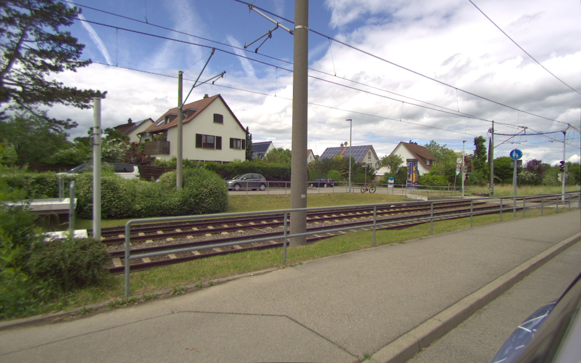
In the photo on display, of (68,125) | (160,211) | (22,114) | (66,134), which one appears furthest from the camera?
(66,134)

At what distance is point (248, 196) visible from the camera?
19.9 meters

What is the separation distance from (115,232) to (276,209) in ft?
27.6

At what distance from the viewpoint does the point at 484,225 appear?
932 cm

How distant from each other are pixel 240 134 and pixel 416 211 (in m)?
23.8

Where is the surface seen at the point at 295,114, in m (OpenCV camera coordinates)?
(0.20, -1.41, 6.94)

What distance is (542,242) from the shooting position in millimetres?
6707

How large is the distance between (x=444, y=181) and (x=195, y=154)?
3400cm

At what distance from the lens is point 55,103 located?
34.2 meters

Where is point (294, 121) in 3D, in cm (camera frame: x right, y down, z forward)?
(17, -123, 682)

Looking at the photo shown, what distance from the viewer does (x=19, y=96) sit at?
30.9m

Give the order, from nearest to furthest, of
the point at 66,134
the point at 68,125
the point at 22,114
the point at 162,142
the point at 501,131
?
1. the point at 22,114
2. the point at 162,142
3. the point at 501,131
4. the point at 68,125
5. the point at 66,134

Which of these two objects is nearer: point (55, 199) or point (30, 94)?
point (55, 199)

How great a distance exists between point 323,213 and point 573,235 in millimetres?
10206

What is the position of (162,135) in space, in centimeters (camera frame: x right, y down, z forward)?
(-1220, -406, 2964)

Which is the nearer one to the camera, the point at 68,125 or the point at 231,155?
the point at 231,155

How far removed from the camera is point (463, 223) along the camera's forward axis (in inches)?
395

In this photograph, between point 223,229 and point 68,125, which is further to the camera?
point 68,125

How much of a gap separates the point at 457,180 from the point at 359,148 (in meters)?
39.4

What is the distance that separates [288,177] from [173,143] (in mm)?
12246

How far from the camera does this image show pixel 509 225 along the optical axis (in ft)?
29.9

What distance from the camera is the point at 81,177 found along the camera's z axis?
523 inches

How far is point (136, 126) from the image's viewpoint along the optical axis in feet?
152
